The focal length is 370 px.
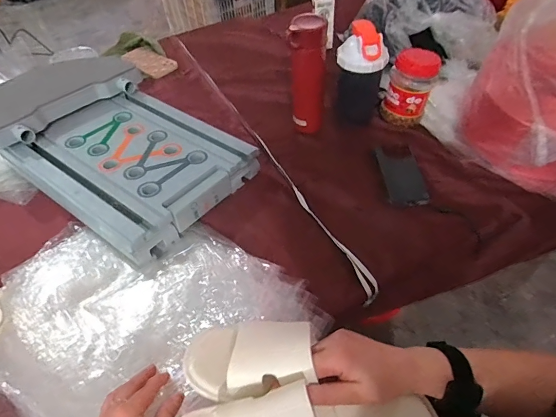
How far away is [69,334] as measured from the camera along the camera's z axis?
51.0cm

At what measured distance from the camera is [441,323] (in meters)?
1.305

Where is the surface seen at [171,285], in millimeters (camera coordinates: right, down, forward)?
(-161, 117, 557)

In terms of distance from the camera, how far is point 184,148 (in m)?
0.735

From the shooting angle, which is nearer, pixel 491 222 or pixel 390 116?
pixel 491 222

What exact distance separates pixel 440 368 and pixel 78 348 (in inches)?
17.96

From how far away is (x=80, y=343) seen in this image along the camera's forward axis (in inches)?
19.68

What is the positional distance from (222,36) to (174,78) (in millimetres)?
282

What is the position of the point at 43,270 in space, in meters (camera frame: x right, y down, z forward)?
(-0.376, 0.100, 0.593)

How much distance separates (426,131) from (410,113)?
0.062 metres

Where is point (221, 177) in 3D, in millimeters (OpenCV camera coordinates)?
(-104, -55, 691)

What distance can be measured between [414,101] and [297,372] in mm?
678

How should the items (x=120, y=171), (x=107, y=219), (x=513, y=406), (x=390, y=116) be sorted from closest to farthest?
(x=513, y=406) < (x=107, y=219) < (x=120, y=171) < (x=390, y=116)

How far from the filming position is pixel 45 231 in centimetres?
69.4

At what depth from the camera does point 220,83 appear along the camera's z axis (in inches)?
40.46

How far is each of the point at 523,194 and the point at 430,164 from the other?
180 millimetres

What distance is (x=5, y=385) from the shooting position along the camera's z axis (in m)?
0.462

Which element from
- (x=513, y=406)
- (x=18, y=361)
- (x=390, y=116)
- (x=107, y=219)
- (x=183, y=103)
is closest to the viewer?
(x=513, y=406)

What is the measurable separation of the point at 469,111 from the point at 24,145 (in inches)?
36.06

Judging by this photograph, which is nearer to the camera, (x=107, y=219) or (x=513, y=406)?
(x=513, y=406)

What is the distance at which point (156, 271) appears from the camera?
1.906ft

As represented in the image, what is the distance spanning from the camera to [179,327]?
50.4 centimetres

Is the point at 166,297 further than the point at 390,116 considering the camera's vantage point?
No
